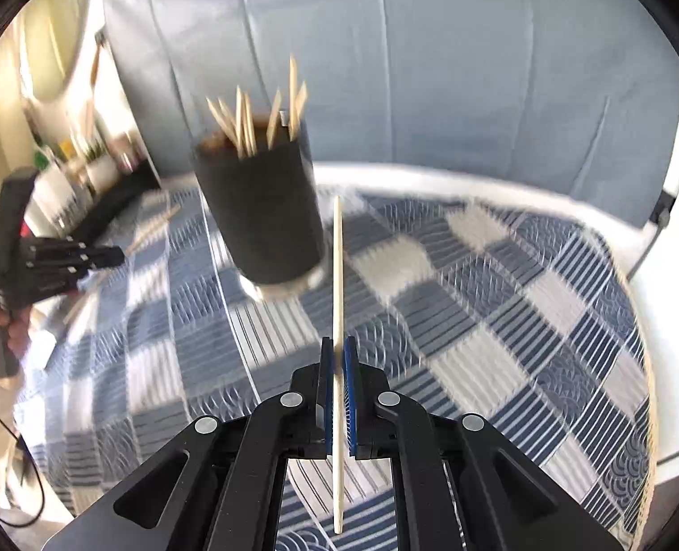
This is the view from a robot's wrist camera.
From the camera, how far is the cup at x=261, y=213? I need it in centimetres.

Approx. 21.8 cm

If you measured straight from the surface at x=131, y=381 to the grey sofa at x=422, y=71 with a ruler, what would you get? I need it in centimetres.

Approx. 54.9 cm

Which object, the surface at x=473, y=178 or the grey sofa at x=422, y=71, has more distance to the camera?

The surface at x=473, y=178

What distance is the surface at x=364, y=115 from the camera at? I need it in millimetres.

Approx. 377 mm

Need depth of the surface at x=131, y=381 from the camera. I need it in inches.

Approx. 8.9 in

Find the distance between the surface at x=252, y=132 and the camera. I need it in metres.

Approx. 0.240 m

